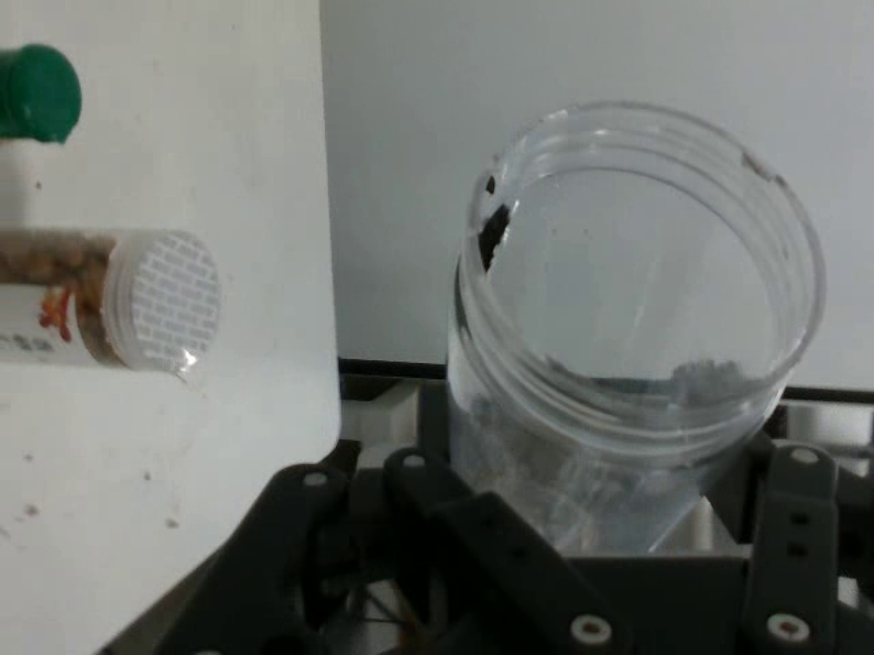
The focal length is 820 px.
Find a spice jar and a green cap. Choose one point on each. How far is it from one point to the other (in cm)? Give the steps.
Spice jar: pixel (104, 299), depth: about 34.7 cm
Green cap: pixel (41, 92), depth: about 31.1 cm
Difference in the image plane: about 7.7 cm
Depth difference = 34.7 - 31.1 = 3.6 cm
Straight-line distance = sqrt(difference in the image plane^2 + depth difference^2) = sqrt(7.7^2 + 3.6^2) = 8.5 cm
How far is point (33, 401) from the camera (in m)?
0.448
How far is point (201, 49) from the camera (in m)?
0.583
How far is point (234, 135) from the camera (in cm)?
62.7
